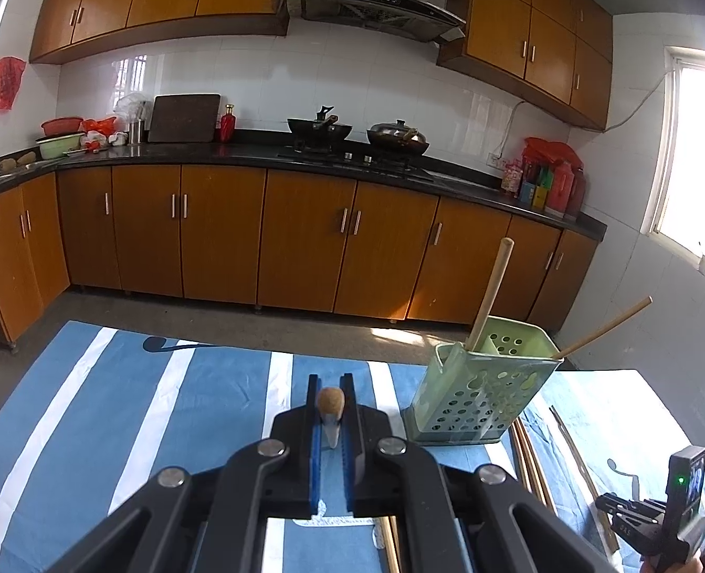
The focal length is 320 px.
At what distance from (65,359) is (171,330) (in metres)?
1.12

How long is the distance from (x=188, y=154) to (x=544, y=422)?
1.51 metres

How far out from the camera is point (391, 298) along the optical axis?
1606 mm

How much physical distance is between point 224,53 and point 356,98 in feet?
2.71

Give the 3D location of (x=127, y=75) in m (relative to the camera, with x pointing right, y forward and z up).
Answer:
(-1.364, 1.318, 1.366)

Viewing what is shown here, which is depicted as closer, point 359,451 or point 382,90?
point 359,451

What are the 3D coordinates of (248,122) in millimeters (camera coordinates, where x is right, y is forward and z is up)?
(-576, 1609, 952)

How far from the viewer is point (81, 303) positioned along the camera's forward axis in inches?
50.32

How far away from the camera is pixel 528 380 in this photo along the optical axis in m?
0.29

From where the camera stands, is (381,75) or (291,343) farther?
(381,75)

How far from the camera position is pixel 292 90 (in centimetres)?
156.3

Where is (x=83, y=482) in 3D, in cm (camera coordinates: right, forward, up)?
(-24.9, 17.7, -18.0)

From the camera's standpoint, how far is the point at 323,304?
5.172 ft

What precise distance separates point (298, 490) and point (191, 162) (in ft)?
4.62

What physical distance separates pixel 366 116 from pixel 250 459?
75.42 inches

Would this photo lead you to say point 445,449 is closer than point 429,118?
Yes

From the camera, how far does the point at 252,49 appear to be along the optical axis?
1.41 metres

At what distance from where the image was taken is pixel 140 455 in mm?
232

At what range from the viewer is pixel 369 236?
1432mm

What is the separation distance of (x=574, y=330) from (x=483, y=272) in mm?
854

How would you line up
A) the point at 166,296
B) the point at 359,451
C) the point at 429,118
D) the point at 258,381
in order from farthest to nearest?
the point at 429,118
the point at 166,296
the point at 258,381
the point at 359,451

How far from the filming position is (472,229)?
146.5 centimetres

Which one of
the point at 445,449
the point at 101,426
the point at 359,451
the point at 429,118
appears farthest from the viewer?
the point at 429,118
